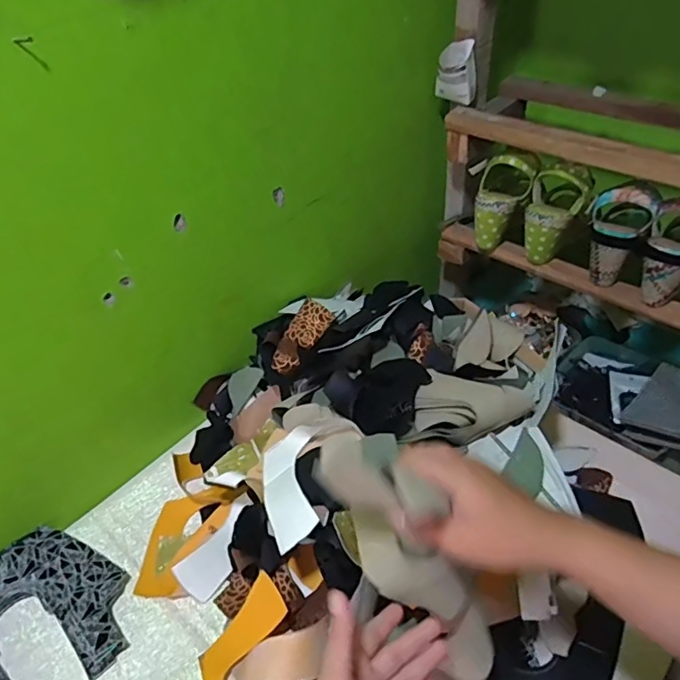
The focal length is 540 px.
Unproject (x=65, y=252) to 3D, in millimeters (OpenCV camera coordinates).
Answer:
(-272, -86, 540)

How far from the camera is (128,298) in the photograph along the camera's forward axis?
612mm

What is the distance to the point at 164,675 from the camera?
22.10 inches

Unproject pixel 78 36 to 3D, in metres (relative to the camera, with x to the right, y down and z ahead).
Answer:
(-0.222, -0.258, 0.463)

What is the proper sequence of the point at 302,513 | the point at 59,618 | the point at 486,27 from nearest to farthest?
the point at 302,513, the point at 59,618, the point at 486,27

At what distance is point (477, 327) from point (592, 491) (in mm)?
246

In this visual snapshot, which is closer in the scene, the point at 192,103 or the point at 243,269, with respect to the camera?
the point at 192,103

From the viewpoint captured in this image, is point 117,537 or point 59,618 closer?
point 59,618

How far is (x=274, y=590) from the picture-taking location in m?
0.56

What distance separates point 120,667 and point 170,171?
1.725 ft

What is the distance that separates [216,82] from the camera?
1.939 feet

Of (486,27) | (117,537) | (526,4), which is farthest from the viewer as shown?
(526,4)

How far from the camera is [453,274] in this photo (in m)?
1.21

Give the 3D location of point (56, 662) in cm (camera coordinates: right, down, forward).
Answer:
(-29.6, 33.7, 56.9)

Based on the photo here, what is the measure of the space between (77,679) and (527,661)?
1.505 feet

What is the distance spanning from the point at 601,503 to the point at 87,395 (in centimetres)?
62.3

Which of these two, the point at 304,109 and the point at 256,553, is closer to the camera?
the point at 256,553

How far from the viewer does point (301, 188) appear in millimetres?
754

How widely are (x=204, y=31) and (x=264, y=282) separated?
31.9 centimetres

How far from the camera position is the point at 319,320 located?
30.40 inches

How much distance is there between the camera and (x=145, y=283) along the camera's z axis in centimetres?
61.7

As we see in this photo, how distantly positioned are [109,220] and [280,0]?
12.29 inches

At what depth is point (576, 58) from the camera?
0.98 metres
